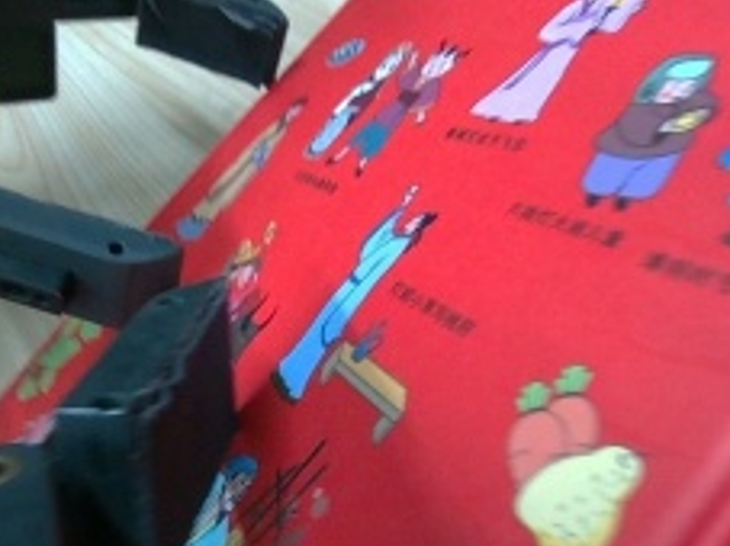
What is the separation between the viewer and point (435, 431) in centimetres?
7.3

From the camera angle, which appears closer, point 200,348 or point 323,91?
point 200,348

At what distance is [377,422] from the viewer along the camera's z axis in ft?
0.264

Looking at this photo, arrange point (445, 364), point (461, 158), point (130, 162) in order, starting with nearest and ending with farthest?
point (445, 364) → point (461, 158) → point (130, 162)

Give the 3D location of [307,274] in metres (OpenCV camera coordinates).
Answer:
(-0.009, 0.000, 0.113)

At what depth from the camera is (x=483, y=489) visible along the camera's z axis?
65mm

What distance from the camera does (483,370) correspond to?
0.241 ft

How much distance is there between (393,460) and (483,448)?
0.038 feet

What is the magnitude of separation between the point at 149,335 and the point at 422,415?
35 mm

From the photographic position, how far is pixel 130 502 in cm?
7.0

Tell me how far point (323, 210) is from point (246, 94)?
131 mm

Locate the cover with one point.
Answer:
(606, 297)

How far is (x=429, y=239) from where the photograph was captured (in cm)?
9.3

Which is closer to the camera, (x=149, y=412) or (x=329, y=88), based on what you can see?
(x=149, y=412)

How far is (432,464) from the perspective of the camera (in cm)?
7.1

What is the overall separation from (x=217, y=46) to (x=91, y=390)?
0.479 feet

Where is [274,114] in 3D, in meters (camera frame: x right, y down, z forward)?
(-0.024, -0.042, 0.186)

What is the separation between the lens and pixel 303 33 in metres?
0.247
